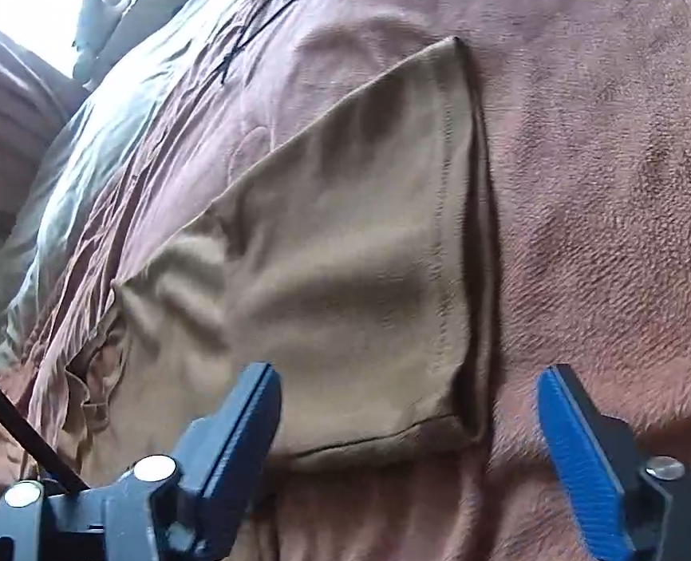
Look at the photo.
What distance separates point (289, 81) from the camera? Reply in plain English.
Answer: The camera is separated from point (289, 81) by 0.380 m.
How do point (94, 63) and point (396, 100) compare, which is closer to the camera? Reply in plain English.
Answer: In the comparison between point (94, 63) and point (396, 100), the closer to the camera is point (396, 100).
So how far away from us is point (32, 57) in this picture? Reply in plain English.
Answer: The scene depth at point (32, 57) is 1.240 m.
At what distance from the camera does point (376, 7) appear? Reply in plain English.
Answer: Seen from the camera, point (376, 7) lies at a depth of 0.307 m.
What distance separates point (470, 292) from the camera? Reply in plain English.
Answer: Point (470, 292) lies at roughly 0.180 m from the camera.
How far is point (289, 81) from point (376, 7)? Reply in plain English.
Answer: Straight-line distance, point (289, 81) to point (376, 7): 0.102 m.
